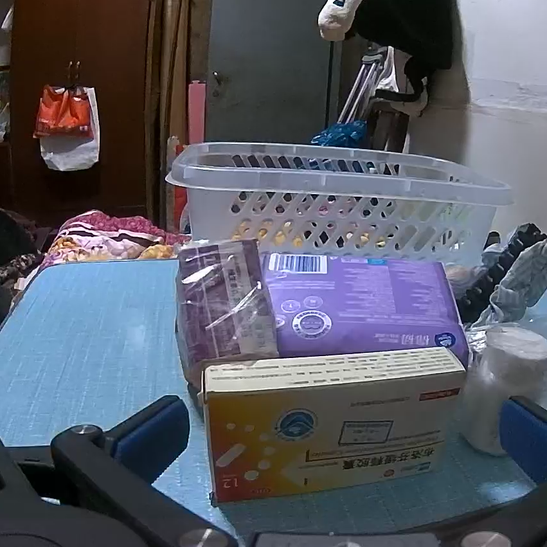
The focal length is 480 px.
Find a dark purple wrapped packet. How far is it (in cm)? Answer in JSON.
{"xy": [225, 306], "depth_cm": 21.8}
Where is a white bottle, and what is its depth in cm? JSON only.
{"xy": [499, 382], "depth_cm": 24.3}
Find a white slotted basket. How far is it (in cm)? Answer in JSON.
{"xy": [338, 196], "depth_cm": 34.4}
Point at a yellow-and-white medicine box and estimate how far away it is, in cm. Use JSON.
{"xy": [335, 426], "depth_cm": 21.3}
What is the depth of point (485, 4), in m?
1.22
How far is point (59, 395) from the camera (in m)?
0.27
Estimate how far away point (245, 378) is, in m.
0.20
